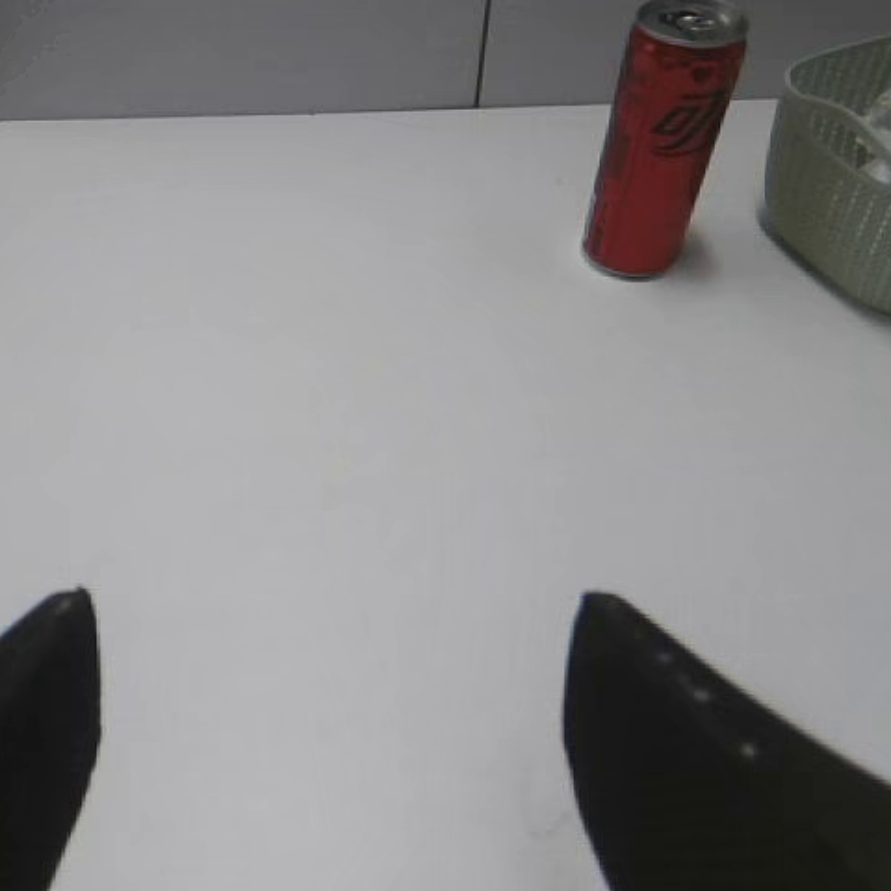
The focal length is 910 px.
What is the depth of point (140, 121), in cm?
67.2
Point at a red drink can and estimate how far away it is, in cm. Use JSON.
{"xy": [685, 51], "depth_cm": 43.4}
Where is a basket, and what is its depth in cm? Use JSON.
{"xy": [834, 212], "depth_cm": 49.2}
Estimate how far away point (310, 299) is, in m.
0.528
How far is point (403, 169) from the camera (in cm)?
61.9
